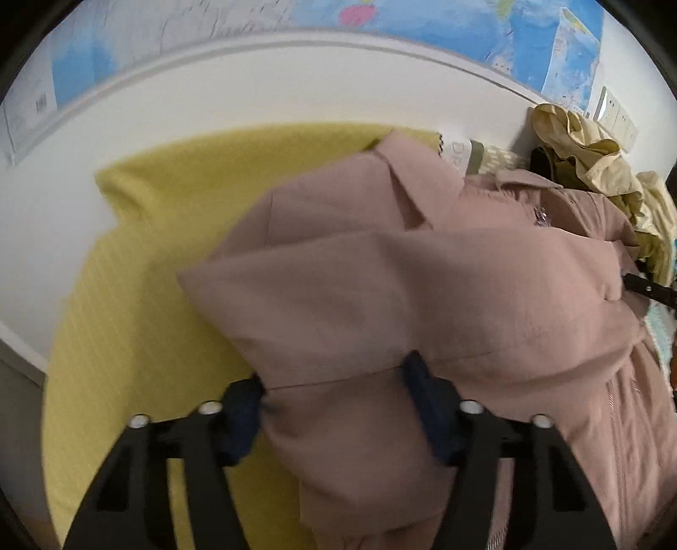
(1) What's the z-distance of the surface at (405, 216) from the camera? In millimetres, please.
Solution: 179 millimetres
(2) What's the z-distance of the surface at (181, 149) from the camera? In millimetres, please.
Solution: 224 millimetres
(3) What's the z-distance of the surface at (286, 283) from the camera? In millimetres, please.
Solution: 122 millimetres
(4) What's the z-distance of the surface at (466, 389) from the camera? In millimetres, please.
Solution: 110 millimetres
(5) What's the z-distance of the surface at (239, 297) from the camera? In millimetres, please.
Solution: 118 millimetres
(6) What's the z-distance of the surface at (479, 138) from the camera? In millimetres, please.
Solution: 279 millimetres
